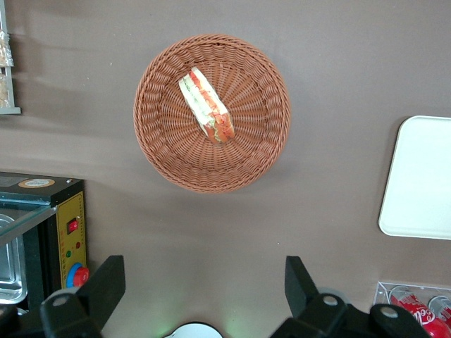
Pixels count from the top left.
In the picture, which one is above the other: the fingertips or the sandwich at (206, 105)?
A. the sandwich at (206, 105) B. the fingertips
A. the sandwich at (206, 105)
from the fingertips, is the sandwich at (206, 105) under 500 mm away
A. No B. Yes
B. Yes
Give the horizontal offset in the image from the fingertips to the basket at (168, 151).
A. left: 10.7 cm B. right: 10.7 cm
A. left: 10.7 cm
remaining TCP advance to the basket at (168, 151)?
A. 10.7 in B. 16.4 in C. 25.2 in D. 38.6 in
B. 16.4 in
